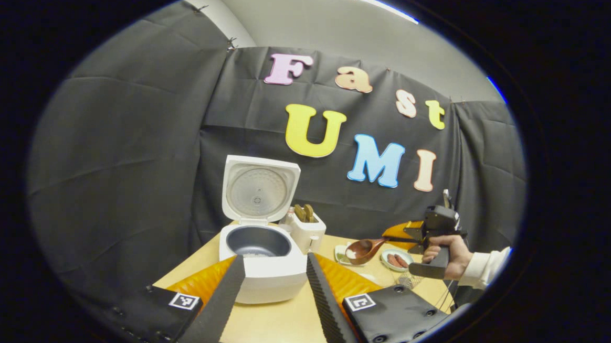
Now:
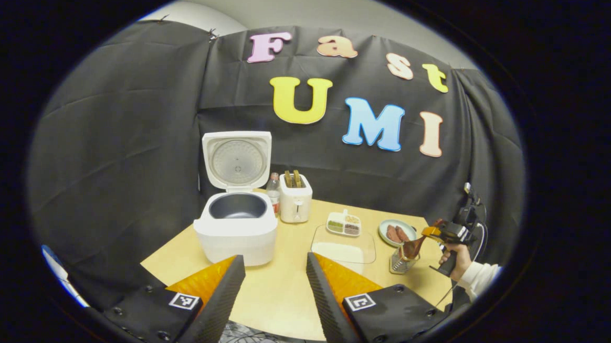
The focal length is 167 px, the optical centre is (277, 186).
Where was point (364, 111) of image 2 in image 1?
[370, 148]
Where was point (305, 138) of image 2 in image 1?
[313, 172]
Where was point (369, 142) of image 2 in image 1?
[371, 179]
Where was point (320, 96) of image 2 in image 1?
[333, 130]
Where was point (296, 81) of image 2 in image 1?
[312, 111]
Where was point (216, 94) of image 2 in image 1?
[225, 111]
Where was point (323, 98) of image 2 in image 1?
[335, 133]
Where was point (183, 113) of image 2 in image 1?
[187, 127]
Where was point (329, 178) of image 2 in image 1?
[332, 212]
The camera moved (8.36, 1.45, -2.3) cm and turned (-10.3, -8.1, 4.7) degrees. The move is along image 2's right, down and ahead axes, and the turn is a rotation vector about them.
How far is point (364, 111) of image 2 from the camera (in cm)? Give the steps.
Match in image 1: (370, 148)
Lens distortion: too large to triangulate
Depth by eye ≈ 39.8 cm
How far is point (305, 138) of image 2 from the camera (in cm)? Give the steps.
Match in image 1: (313, 172)
Lens distortion: too large to triangulate
Depth by eye ≈ 49.1 cm
